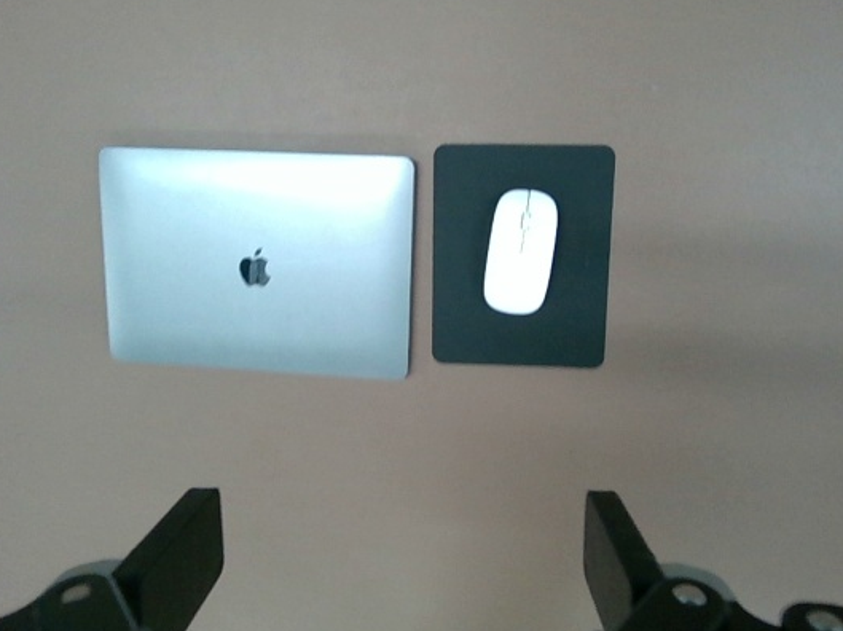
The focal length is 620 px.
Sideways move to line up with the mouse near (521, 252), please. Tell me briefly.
Relative to the jaws, the side-to-side position of the mouse near (521, 252) is 8.2 cm right.
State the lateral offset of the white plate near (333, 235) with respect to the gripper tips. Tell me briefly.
I don't see the white plate anywhere in the frame.
